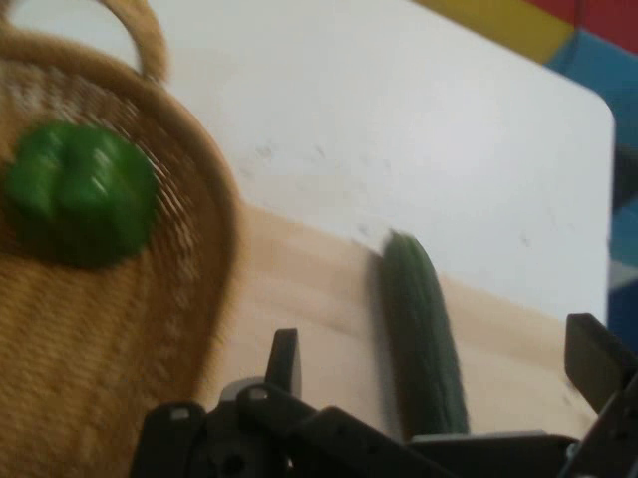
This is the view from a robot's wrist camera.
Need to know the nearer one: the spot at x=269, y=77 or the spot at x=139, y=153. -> The spot at x=139, y=153 is in front.
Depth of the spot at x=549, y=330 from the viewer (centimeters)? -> Depth: 46.9 cm.
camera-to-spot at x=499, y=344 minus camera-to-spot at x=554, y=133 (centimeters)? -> Depth difference is -13.4 cm.
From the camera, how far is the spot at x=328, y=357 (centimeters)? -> Somewhere near 39.5 cm.
